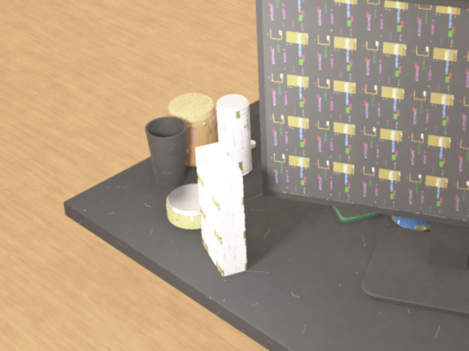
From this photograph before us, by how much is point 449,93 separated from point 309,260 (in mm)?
356

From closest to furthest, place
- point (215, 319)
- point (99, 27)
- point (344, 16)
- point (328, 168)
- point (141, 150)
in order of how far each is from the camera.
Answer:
point (344, 16)
point (328, 168)
point (215, 319)
point (141, 150)
point (99, 27)

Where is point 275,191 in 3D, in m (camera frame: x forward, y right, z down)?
(1.618, 0.061, 0.024)

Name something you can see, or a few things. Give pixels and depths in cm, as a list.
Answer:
- box (221, 208): 155.7 cm
- can (235, 129): 178.3 cm

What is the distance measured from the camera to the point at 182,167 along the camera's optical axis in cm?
181.0

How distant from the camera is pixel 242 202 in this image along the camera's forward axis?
1564 mm

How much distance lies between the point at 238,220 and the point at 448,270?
31.1cm

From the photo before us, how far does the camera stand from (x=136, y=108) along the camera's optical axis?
3540mm

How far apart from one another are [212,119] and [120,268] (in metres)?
1.101

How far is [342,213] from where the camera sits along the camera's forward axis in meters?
1.728

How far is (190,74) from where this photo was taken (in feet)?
12.194

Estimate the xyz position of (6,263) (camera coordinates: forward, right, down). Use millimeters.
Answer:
(2894, -595, 231)

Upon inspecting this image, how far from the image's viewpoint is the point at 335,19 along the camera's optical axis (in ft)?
4.700

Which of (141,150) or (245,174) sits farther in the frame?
(141,150)

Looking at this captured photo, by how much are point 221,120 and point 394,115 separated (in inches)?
15.03

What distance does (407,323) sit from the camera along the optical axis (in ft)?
4.987

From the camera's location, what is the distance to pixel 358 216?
172.1cm

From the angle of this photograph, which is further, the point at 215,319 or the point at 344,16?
the point at 215,319
